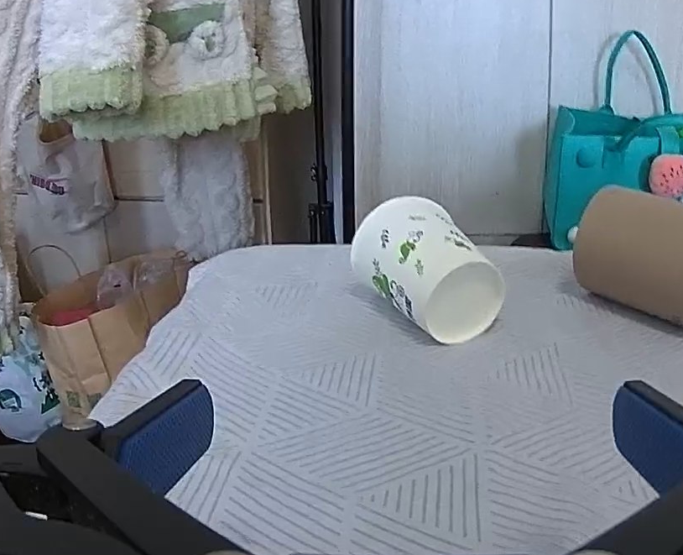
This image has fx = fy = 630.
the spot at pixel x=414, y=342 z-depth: 348 mm.
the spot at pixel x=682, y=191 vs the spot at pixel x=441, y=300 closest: The spot at pixel x=441, y=300.
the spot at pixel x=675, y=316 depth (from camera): 337 mm.
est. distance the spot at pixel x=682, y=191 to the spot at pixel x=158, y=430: 896 mm.
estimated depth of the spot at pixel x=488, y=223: 1074 mm.
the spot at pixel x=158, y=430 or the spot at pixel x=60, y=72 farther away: The spot at pixel x=60, y=72.
